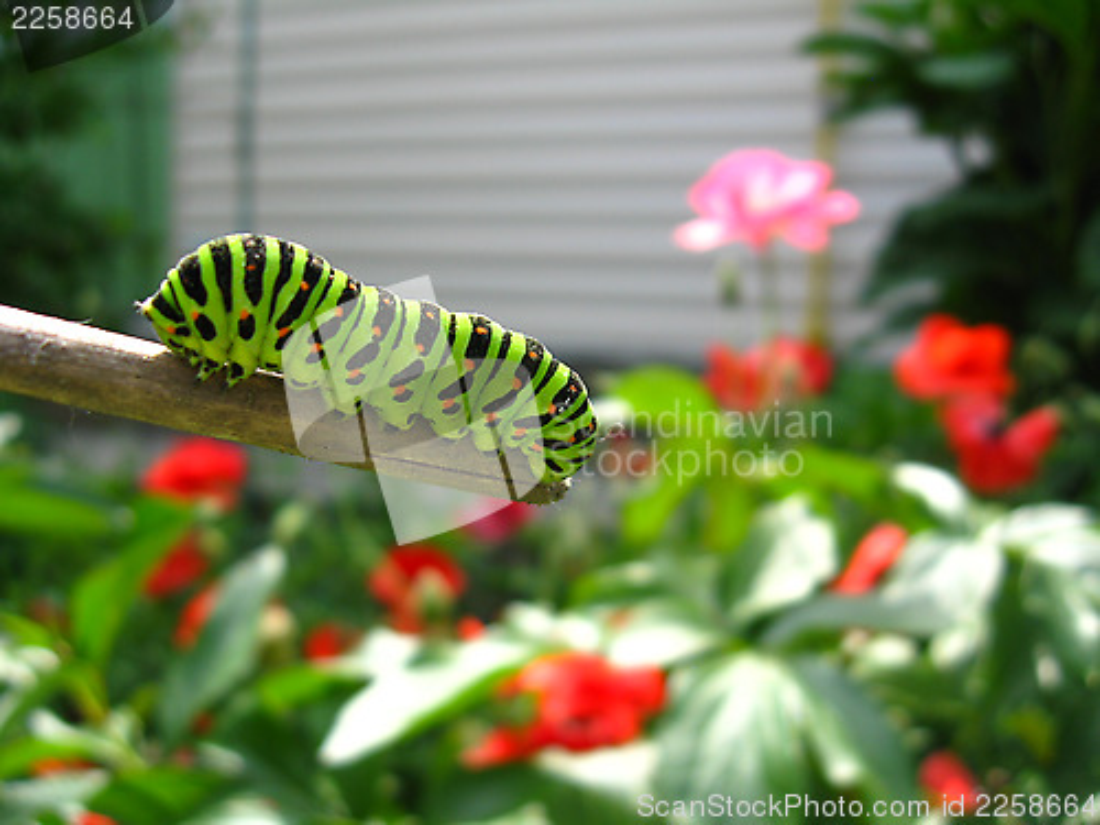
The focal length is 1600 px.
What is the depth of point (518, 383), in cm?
31.1
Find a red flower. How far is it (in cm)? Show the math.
Pixel: (573, 707)
Opposite edges: (463, 755), (663, 678)
Apparent size = sqrt((663 - 463)^2 + (755 - 678)^2) = 214 px
True size: about 6.7 cm
Distance from the camera = focal length * true size / apparent size = 1600 * 6.7 / 214 = 50.1 cm
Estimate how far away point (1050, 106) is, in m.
0.81
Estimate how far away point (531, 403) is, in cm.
31.0
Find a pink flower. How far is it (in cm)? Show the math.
Pixel: (764, 203)
Opposite edges: (691, 207), (854, 196)
Apparent size = sqrt((854 - 691)^2 + (207 - 196)^2) = 163 px
True size: about 6.1 cm
Distance from the camera = focal length * true size / apparent size = 1600 * 6.1 / 163 = 59.9 cm
